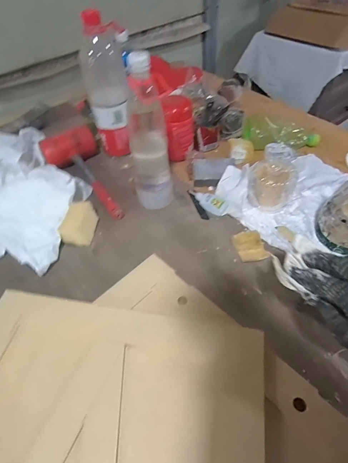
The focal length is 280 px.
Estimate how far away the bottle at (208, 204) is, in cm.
61.1
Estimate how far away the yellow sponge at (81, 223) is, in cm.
57.2
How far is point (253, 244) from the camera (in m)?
0.508
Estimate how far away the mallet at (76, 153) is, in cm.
65.9
